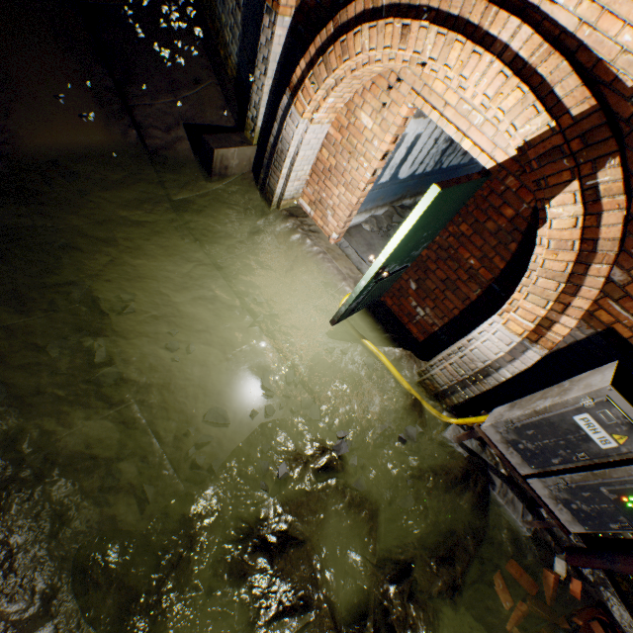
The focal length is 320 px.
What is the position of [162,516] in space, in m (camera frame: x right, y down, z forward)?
(-1.30, 1.69, 2.67)

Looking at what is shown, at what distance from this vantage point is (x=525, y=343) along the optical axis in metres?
2.97

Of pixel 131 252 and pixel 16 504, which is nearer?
pixel 16 504

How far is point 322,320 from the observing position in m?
4.38

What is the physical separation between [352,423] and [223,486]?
1.49 meters

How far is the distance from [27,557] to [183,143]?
5.05m

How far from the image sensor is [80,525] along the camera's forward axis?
246 centimetres

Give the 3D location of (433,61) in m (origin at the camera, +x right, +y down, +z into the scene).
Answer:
(0.96, -2.08, 2.58)

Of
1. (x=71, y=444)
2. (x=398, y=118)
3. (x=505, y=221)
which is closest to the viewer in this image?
(x=71, y=444)

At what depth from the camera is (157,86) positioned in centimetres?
472

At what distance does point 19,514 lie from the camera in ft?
7.55

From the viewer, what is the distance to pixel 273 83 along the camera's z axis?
13.8ft

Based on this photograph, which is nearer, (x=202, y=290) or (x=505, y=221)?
(x=505, y=221)

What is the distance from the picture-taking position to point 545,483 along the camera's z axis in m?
3.12

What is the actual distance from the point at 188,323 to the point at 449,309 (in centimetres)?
322

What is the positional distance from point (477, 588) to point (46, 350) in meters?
4.85

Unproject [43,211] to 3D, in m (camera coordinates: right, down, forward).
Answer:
(-3.34, -1.29, 3.86)

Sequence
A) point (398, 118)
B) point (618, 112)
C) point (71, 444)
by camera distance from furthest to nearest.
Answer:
point (398, 118) > point (71, 444) > point (618, 112)

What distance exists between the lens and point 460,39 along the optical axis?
2.40 meters

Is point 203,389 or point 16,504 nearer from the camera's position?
point 16,504

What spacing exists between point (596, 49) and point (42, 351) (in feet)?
16.3

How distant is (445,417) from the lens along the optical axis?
13.1 ft

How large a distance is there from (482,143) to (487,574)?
14.1ft
